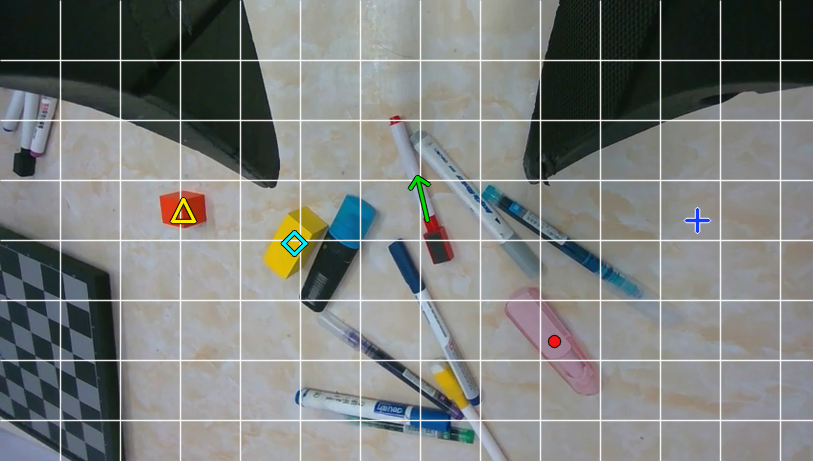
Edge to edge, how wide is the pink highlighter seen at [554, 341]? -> Probably around 2.5 cm.
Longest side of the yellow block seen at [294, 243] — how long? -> Roughly 5.6 cm at its longest.
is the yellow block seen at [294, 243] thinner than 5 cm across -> Yes
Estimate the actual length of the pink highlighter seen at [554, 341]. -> That's around 9.1 cm.
